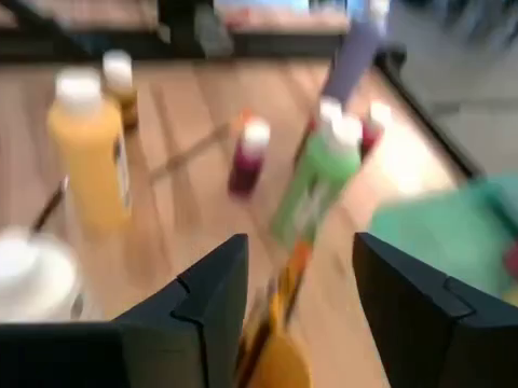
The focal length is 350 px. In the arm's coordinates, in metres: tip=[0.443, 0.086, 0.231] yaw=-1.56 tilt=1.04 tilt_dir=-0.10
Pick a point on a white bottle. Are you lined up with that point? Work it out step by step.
White bottle: pixel (22, 268)
Where the gripper would land if lowered straight down: (237, 385)
Error right in the picture ≈ -0.115 m
Error up in the picture ≈ 0.016 m
Picture right, in the arm's axes = (cos(yaw), sin(yaw)) = (cos(-1.56), sin(-1.56)) = (0.011, -1.000)
Picture up, in the arm's axes = (-sin(yaw), cos(yaw)) = (1.000, 0.011)
Move = error right × picture right + error up × picture up = -0.115 × (0.011, -1.000) + 0.016 × (1.000, 0.011) = (0.015, 0.115) m
Target = tip + move = (0.443, 0.086) + (0.015, 0.115) = (0.458, 0.201) m
Length of the move = √(0.015² + 0.115²) = 0.116 m
Lined up (within 0.02 m)? 0.116 ≥ 0.02, so no
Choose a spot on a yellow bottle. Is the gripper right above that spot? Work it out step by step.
Yellow bottle: pixel (84, 118)
Where the gripper would land if lowered straight down: (237, 385)
Error right in the picture ≈ -0.132 m
Error up in the picture ≈ 0.139 m
Picture right, in the arm's axes = (cos(yaw), sin(yaw)) = (cos(-1.56), sin(-1.56)) = (0.011, -1.000)
Picture up, in the arm's axes = (-sin(yaw), cos(yaw)) = (1.000, 0.011)
Move = error right × picture right + error up × picture up = -0.132 × (0.011, -1.000) + 0.139 × (1.000, 0.011) = (0.138, 0.134) m
Target = tip + move = (0.443, 0.086) + (0.138, 0.134) = (0.581, 0.220) m
Length of the move = √(0.138² + 0.134²) = 0.192 m
Lined up (within 0.02 m)? 0.192 ≥ 0.02, so no
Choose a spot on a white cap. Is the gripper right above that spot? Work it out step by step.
White cap: pixel (79, 93)
Where the gripper would land if lowered straight down: (237, 385)
Error right in the picture ≈ -0.131 m
Error up in the picture ≈ 0.143 m
Picture right, in the arm's axes = (cos(yaw), sin(yaw)) = (cos(-1.56), sin(-1.56)) = (0.011, -1.000)
Picture up, in the arm's axes = (-sin(yaw), cos(yaw)) = (1.000, 0.011)
Move = error right × picture right + error up × picture up = -0.131 × (0.011, -1.000) + 0.143 × (1.000, 0.011) = (0.142, 0.133) m
Target = tip + move = (0.443, 0.086) + (0.142, 0.133) = (0.585, 0.219) m
Length of the move = √(0.142² + 0.133²) = 0.195 m
Lined up (within 0.02 m)? 0.195 ≥ 0.02, so no
